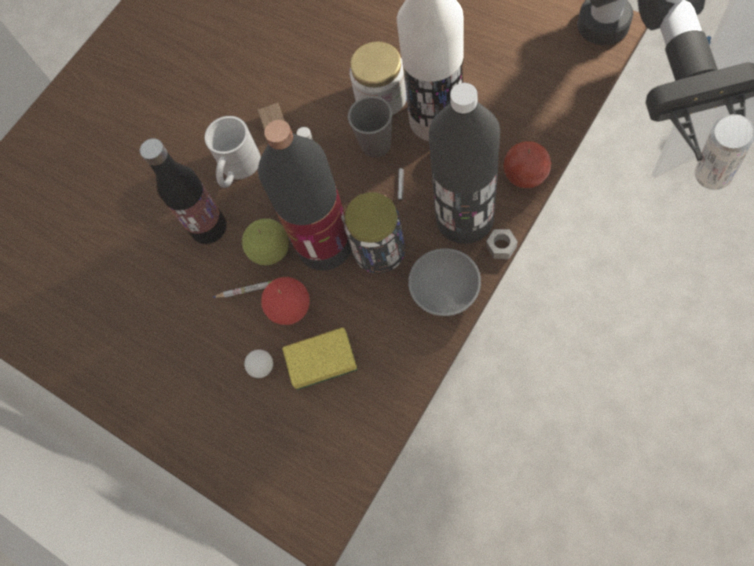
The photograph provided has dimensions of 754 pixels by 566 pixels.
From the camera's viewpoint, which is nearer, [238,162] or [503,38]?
[238,162]

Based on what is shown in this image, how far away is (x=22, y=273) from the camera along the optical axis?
1.186m

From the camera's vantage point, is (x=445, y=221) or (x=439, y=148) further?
(x=445, y=221)

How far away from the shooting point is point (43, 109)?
1305 mm

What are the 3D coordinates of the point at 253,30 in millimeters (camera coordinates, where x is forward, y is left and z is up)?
(1318, 220, 448)

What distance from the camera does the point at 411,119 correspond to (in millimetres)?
1175

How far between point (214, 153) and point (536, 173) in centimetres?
49.0

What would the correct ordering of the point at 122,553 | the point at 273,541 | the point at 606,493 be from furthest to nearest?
the point at 606,493 > the point at 273,541 > the point at 122,553

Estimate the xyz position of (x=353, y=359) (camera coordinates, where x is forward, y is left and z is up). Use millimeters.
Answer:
(1044, 34, -108)

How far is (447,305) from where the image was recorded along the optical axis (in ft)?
3.545

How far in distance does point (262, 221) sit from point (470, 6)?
53.9 centimetres

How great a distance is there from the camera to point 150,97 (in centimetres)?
128.8

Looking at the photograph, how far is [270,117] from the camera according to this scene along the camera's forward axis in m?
1.219

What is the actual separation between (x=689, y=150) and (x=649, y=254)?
31.4 centimetres

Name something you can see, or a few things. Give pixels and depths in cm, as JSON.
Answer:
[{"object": "bottle", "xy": [464, 166], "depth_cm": 91.1}, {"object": "mug", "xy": [228, 140], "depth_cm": 120.9}]

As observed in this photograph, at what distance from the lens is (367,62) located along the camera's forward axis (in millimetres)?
1147

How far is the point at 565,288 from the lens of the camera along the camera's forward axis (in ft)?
6.675

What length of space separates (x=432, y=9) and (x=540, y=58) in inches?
13.58
